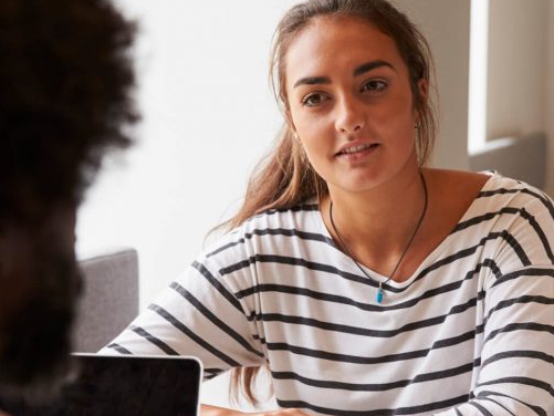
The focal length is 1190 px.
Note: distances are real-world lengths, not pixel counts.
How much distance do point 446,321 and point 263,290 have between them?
26 centimetres

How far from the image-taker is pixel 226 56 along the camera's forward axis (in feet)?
8.82

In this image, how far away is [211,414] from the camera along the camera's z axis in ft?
4.87

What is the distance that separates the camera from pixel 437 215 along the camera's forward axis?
1.65 m

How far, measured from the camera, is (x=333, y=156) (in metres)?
1.62

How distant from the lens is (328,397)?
5.26 feet

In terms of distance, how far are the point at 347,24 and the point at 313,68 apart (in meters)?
0.08

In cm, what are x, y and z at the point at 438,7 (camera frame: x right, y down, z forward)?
(43, -53, 314)

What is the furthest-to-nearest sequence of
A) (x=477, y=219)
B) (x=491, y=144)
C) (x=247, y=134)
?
(x=491, y=144) → (x=247, y=134) → (x=477, y=219)

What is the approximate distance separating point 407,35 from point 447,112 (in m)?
1.49

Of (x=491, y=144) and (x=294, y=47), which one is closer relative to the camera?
(x=294, y=47)

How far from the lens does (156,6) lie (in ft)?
8.97

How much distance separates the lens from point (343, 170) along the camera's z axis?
162 centimetres

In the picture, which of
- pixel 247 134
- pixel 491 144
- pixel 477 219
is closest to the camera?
pixel 477 219

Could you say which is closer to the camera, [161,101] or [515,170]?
[161,101]

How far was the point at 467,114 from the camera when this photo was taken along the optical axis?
3.33 meters

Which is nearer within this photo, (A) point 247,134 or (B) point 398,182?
(B) point 398,182

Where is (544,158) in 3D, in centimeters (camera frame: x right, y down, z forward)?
(116, -22, 512)

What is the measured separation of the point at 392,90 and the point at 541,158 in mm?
3531

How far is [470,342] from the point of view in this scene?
1548 millimetres

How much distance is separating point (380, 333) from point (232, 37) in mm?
1245

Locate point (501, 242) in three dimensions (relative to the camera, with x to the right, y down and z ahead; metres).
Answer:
(0.30, 0.05, 1.55)

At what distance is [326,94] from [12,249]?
1148 mm
